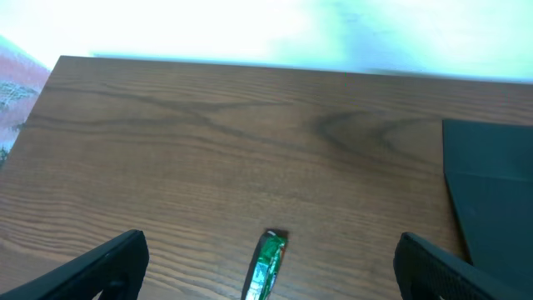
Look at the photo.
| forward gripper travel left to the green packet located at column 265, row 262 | 158 mm |
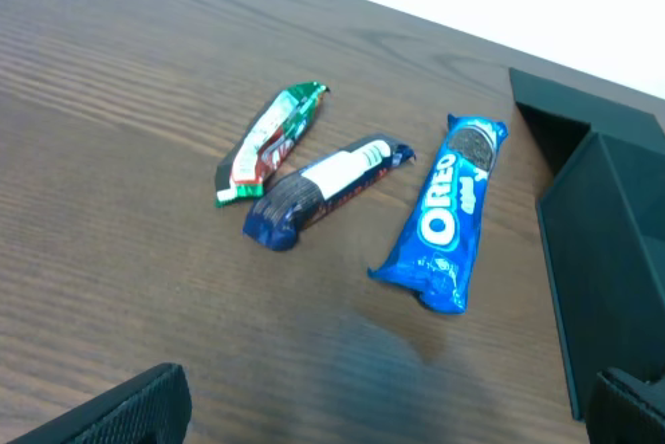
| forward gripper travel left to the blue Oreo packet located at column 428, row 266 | 145 mm |
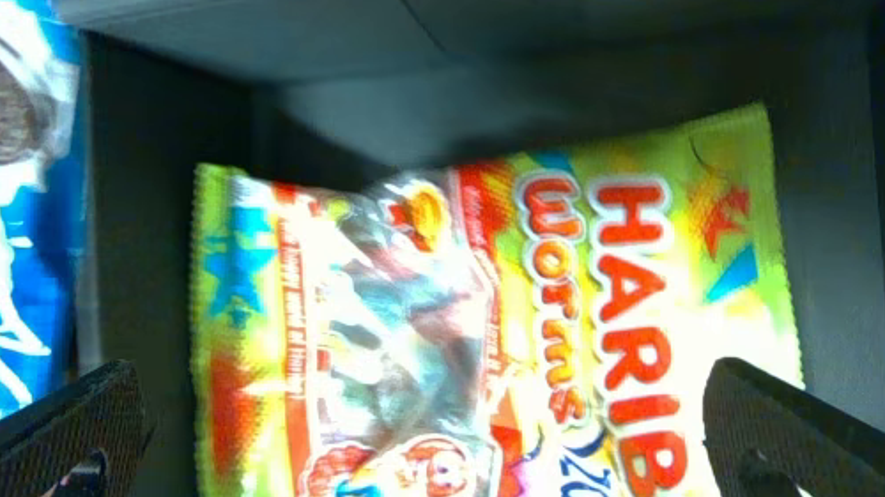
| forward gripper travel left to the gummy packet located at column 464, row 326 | 62 mm |
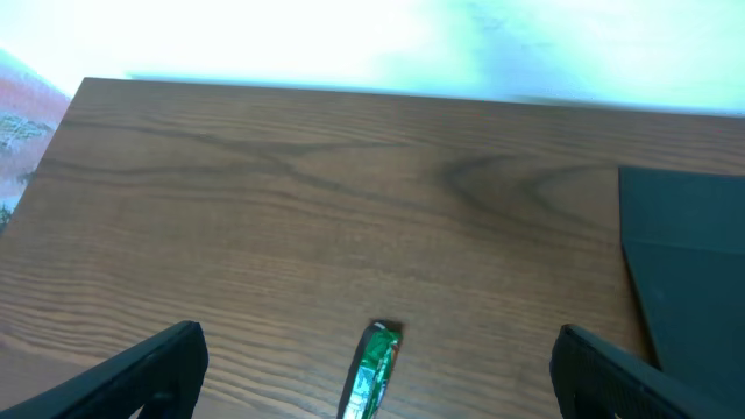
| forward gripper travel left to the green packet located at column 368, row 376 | 152 mm |
